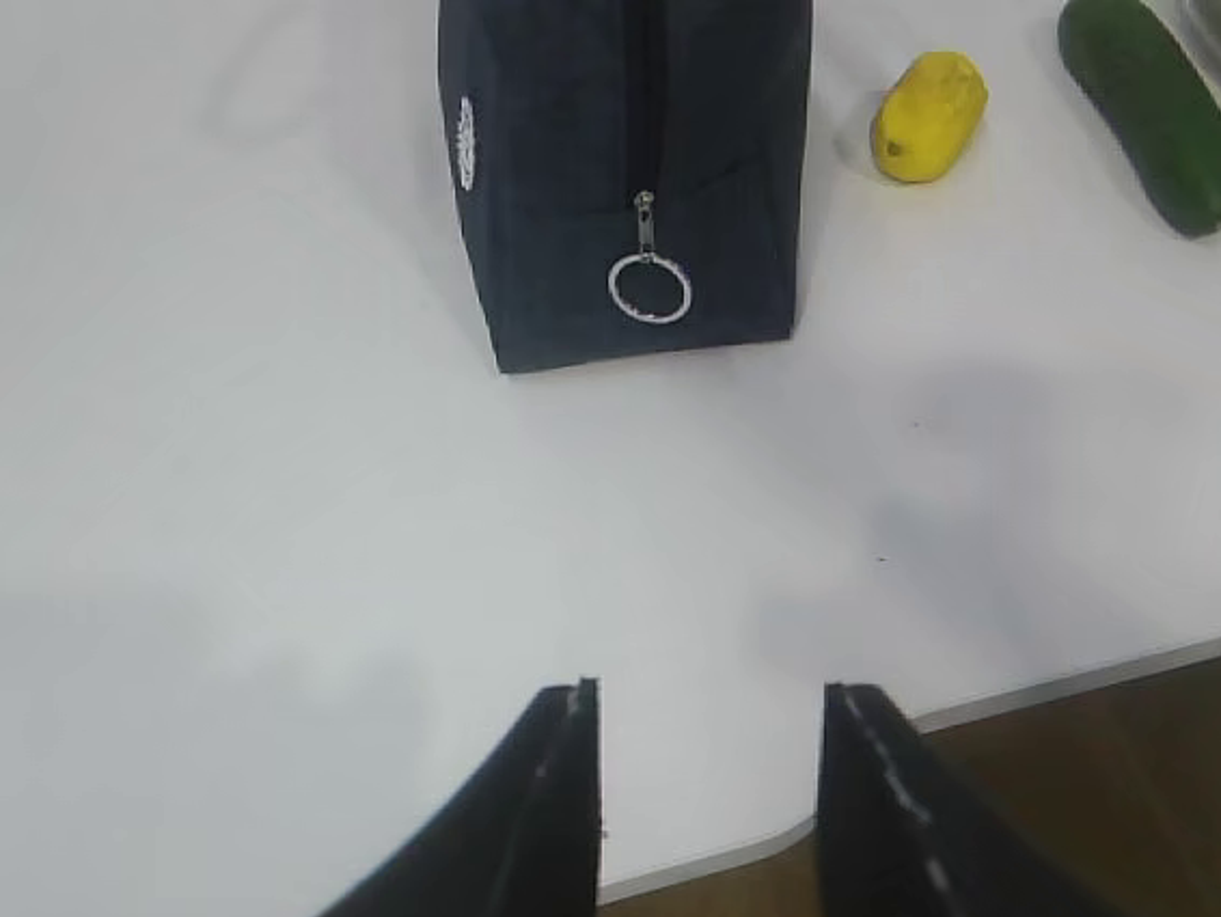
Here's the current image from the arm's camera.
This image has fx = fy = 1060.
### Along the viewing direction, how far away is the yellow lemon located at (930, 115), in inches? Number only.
18.4

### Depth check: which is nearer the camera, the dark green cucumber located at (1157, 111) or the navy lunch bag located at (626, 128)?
navy lunch bag

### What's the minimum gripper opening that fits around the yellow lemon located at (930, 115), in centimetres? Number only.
4.3

